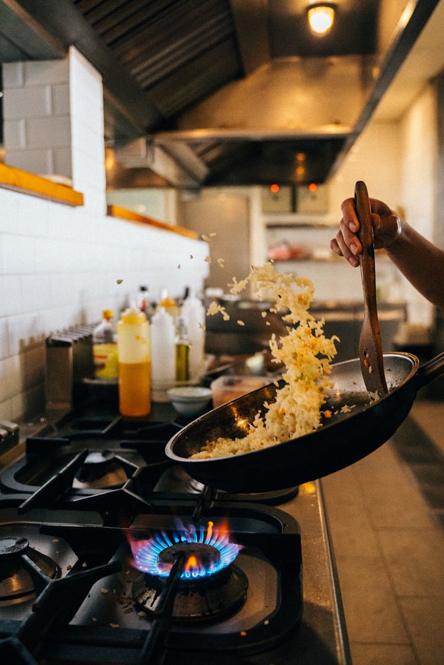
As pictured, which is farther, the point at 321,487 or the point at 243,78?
the point at 243,78

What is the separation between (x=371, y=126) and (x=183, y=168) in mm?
3618

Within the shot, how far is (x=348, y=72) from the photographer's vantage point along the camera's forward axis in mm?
3529

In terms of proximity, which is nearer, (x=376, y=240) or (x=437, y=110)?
(x=376, y=240)

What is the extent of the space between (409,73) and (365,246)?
539cm

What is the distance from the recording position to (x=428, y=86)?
5.78 meters

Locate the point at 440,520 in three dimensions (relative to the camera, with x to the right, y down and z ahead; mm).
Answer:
(1041, 896, 2688)

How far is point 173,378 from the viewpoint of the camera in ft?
6.21

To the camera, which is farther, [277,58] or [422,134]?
[422,134]

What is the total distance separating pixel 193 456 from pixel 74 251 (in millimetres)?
1405

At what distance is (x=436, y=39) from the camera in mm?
4645

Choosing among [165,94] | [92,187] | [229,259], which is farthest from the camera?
[229,259]

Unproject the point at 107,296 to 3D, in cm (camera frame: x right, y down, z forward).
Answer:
(-51, -16, 250)

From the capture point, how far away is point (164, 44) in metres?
2.63

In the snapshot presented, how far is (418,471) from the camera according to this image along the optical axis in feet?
10.8

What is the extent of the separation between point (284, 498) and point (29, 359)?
96cm

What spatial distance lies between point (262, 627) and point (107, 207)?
7.25 feet

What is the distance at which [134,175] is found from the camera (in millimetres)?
4230

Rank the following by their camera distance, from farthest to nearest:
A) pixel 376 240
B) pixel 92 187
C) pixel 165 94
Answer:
pixel 165 94 > pixel 92 187 > pixel 376 240

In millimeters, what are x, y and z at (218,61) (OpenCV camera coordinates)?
(-22, -1535, 3189)

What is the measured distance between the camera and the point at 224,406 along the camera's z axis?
1014 mm

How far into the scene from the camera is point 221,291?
15.7 feet

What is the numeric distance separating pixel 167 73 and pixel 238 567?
273 centimetres
